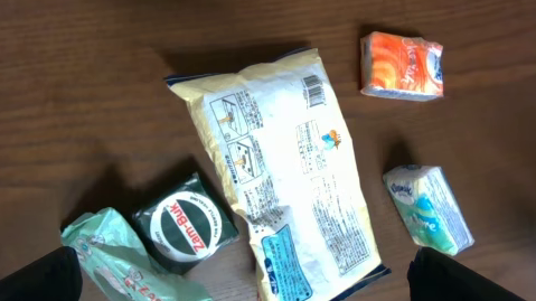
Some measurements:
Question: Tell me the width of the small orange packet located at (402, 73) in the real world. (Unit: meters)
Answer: 0.068 m

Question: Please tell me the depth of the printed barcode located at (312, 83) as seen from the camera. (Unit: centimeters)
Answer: 28.2 cm

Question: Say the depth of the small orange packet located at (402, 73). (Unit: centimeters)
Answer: 31.2 cm

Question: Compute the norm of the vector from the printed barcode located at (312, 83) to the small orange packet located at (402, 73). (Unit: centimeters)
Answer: 9.0 cm

